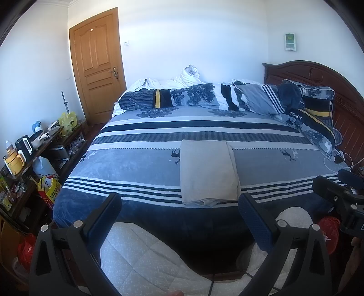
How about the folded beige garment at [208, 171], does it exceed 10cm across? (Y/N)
Y.
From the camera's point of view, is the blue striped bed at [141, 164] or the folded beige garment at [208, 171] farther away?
The blue striped bed sits farther back.
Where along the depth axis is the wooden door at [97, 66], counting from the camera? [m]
Estimated at 1.685m.
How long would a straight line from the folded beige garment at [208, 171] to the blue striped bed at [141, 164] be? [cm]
Around 30.7cm.
